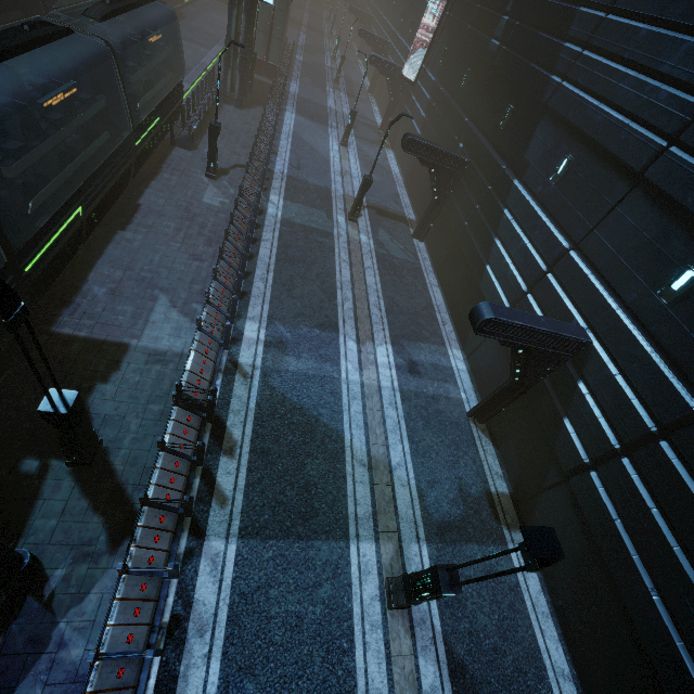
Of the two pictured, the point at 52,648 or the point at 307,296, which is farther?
the point at 307,296

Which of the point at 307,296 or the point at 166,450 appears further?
the point at 307,296

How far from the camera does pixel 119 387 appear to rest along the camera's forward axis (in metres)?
9.38

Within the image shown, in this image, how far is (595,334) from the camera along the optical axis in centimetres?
989

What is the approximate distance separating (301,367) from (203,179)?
11734 mm

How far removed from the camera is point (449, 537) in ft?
32.5

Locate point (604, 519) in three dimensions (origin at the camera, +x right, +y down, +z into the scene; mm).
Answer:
(6378, 4283, 8594)

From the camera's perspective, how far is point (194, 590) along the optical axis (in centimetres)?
727

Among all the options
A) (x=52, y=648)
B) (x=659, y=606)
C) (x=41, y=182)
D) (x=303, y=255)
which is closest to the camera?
(x=52, y=648)

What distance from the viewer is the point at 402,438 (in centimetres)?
1148

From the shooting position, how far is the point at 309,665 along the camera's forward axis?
715 centimetres

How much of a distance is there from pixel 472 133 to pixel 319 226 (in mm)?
9166

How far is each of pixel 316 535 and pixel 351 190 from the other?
19.9m

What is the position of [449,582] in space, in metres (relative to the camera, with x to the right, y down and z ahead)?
(1.97, 4.55, 6.69)

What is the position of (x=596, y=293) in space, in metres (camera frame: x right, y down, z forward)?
(7.10, -1.53, 9.86)

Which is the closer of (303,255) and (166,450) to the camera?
(166,450)

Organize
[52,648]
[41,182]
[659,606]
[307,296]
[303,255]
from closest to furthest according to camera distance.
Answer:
[52,648] < [659,606] < [41,182] < [307,296] < [303,255]

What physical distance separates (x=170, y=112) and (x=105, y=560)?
2006 centimetres

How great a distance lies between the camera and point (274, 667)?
6953 millimetres

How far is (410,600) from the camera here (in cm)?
754

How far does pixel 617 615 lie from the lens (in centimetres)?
815

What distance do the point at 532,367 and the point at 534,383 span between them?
3.25 feet

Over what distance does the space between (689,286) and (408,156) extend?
75.4ft
